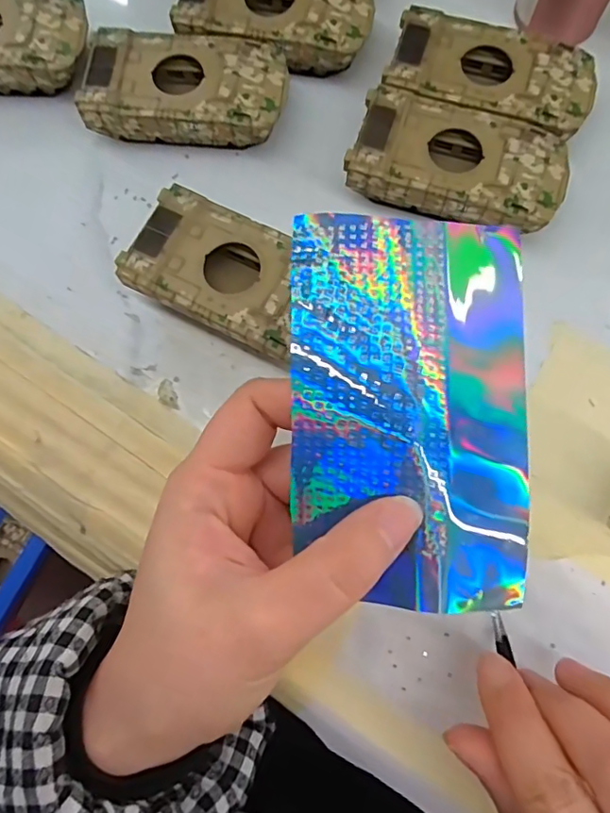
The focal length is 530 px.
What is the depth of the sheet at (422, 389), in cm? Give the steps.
Edge pixels: (410, 221), (408, 611)
Physical span ≈ 12.3 cm
Span in pixels = sqrt((410 - 408)^2 + (611 - 221)^2) = 390 px
Distance from the camera = focal length * physical span / span in pixels = 530 * 12.3 / 390 = 16.7 cm
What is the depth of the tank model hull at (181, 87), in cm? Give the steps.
Edge pixels: (82, 80), (286, 95)
Physical span ≈ 10.2 cm
Span in pixels = sqrt((286 - 82)^2 + (95 - 80)^2) = 205 px
Distance from the camera = focal length * physical span / span in pixels = 530 * 10.2 / 205 = 26.4 cm
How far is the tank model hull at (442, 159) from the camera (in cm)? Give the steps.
Edge pixels: (356, 139), (565, 193)
Physical span ≈ 10.2 cm
Span in pixels = sqrt((565 - 356)^2 + (193 - 139)^2) = 216 px
Distance from the camera = focal length * physical span / span in pixels = 530 * 10.2 / 216 = 25.0 cm
